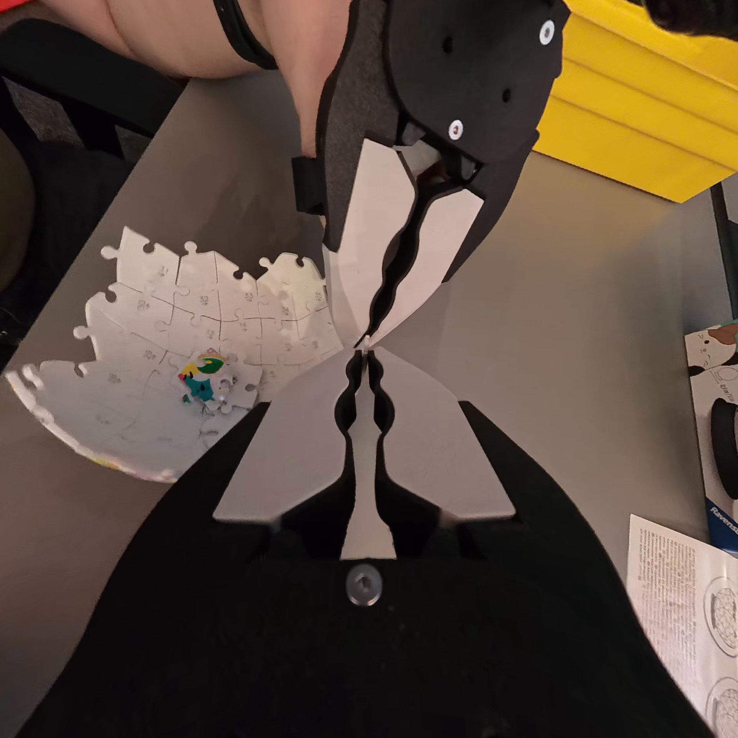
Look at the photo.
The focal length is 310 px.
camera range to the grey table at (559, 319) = 0.28 m
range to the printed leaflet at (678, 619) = 0.22 m
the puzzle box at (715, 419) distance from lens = 0.27 m
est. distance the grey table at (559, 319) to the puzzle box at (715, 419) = 0.16 m
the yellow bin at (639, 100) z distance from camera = 0.27 m
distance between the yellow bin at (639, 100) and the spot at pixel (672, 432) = 0.29 m
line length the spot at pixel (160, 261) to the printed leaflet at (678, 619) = 0.41 m
